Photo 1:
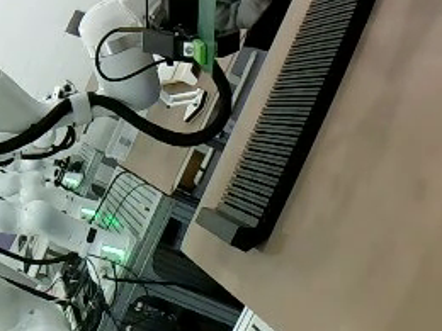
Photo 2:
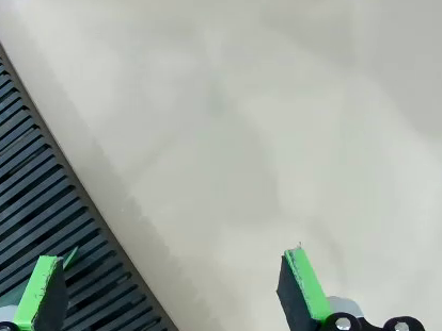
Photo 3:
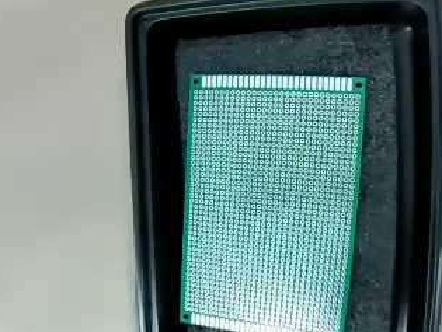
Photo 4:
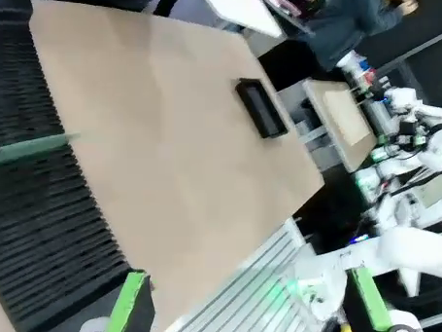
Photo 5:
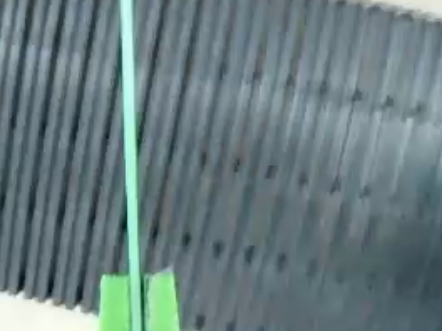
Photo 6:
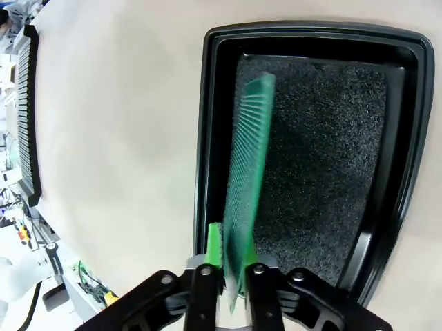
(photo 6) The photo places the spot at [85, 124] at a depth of 32 cm.
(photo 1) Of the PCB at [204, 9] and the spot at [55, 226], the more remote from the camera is the spot at [55, 226].
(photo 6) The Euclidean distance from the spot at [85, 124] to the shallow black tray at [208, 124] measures 25 cm.
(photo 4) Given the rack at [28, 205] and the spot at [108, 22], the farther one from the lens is the spot at [108, 22].
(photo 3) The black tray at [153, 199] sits 23 cm from the camera.
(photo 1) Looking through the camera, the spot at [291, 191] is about 85 cm away.
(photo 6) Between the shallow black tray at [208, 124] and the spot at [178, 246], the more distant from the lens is the spot at [178, 246].
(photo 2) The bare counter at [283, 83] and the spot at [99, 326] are 20 cm apart.
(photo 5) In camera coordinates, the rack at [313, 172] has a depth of 29 cm.
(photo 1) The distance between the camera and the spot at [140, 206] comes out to 222 cm.
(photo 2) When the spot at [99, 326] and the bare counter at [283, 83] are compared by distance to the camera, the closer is the spot at [99, 326].
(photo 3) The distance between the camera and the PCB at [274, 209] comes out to 23 cm.
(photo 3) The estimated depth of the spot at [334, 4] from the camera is 21 cm.
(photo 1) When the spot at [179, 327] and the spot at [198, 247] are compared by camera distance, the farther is the spot at [179, 327].
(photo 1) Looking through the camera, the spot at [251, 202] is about 89 cm away.
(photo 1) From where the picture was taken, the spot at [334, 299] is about 65 cm away.
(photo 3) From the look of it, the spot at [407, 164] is 21 cm from the camera.
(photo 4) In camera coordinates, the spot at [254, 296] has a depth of 86 cm.
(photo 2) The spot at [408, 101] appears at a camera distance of 25 cm.
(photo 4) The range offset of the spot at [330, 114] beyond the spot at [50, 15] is 157 cm.
